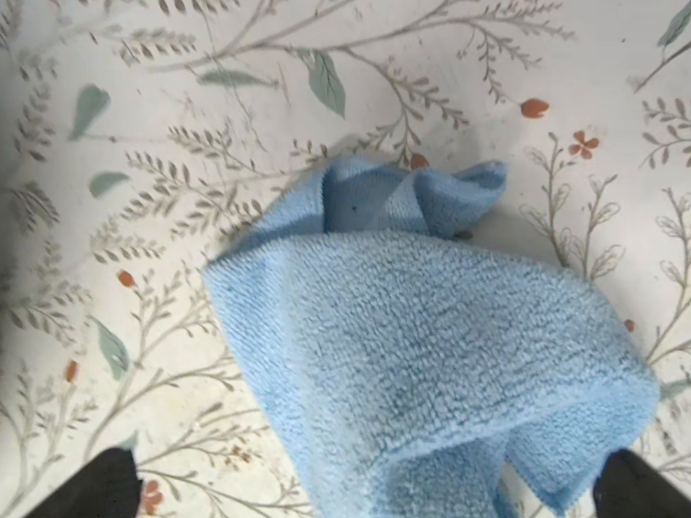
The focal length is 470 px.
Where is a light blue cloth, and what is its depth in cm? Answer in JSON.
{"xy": [428, 357], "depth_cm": 15.1}
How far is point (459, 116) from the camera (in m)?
0.221
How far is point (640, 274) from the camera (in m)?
0.201
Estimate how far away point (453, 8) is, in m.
0.227
